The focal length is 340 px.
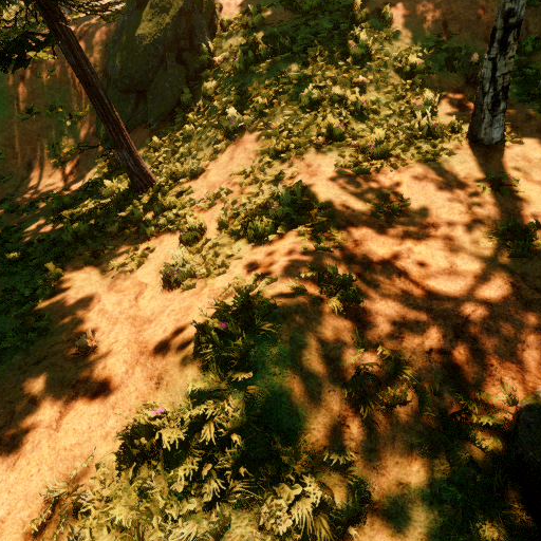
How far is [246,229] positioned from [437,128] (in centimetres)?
513

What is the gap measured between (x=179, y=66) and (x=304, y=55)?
4370mm

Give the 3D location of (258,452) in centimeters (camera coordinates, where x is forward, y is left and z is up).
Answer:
(309, 11, -165)

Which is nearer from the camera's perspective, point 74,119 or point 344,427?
point 344,427

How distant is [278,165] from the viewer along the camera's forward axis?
25.5 ft

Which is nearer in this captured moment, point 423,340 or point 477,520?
point 477,520

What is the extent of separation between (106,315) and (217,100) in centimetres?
779

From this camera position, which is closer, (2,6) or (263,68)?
(2,6)

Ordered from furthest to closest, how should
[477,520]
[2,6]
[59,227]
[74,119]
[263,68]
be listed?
[74,119]
[263,68]
[59,227]
[2,6]
[477,520]

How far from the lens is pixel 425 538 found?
2853 millimetres

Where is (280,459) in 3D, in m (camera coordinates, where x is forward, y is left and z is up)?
(3.16, -0.09, -1.74)

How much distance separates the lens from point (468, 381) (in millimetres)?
3655

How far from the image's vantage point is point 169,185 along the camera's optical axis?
9.22 meters

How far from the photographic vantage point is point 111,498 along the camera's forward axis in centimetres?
312

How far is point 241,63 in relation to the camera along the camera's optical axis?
32.9 ft

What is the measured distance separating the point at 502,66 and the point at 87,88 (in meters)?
8.80

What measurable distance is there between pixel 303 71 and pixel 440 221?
614cm

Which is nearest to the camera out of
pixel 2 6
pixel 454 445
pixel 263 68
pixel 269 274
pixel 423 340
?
pixel 454 445

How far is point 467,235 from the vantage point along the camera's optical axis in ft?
17.4

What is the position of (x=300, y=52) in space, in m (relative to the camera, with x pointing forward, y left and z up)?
(9.76, -0.87, 6.38)

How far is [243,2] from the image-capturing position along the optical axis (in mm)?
12076

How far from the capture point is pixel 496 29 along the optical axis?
618 centimetres

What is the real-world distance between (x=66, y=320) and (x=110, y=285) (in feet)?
3.05
